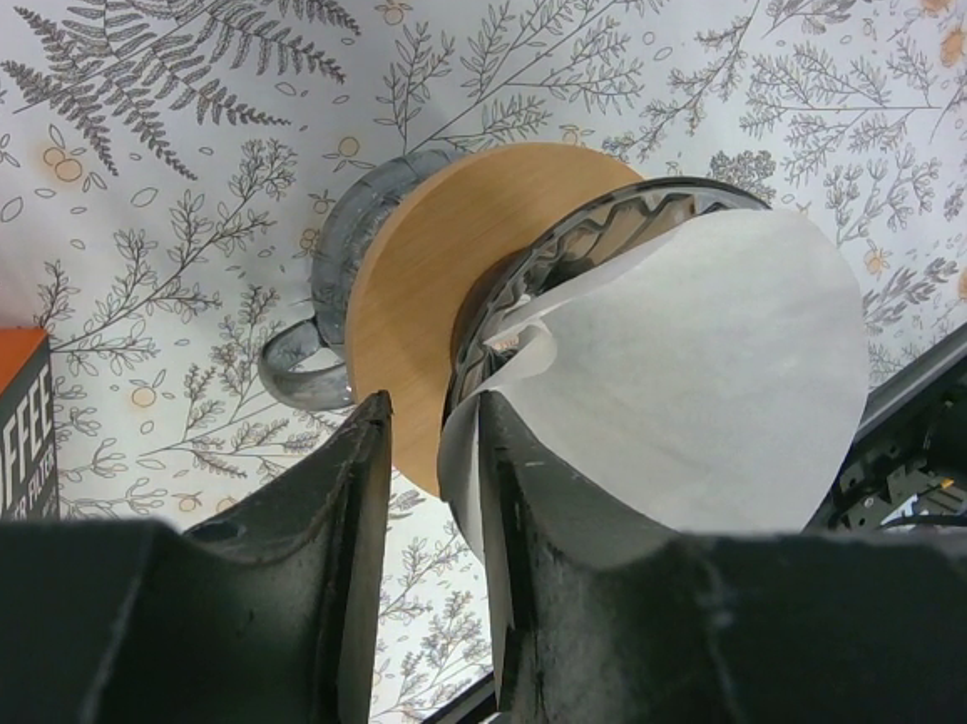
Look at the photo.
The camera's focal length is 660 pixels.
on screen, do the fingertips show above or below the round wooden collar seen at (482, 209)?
Below

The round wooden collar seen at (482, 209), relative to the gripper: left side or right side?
Right

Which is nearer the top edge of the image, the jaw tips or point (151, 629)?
The jaw tips

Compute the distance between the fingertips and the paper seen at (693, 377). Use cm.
Approximately 6.5cm

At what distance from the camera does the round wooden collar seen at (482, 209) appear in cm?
Approximately 19.1cm

